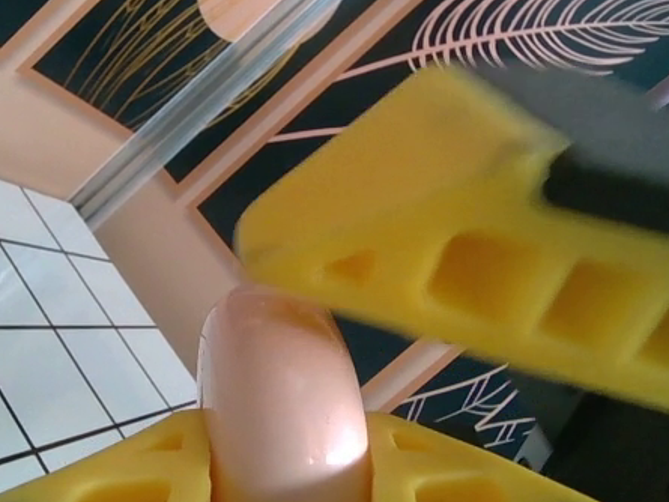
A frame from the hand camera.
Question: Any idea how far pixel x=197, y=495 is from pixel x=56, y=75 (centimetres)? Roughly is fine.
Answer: Just about 62 centimetres.

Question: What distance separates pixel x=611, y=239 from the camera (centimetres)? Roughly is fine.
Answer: I'd say 6 centimetres.

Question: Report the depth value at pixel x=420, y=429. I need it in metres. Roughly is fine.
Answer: Somewhere near 0.08 metres.

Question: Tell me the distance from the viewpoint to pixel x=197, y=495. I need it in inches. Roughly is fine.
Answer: Roughly 3 inches from the viewpoint.

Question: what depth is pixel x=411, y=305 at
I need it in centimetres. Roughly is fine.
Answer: I'd estimate 7 centimetres.

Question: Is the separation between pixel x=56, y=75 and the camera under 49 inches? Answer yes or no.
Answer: yes

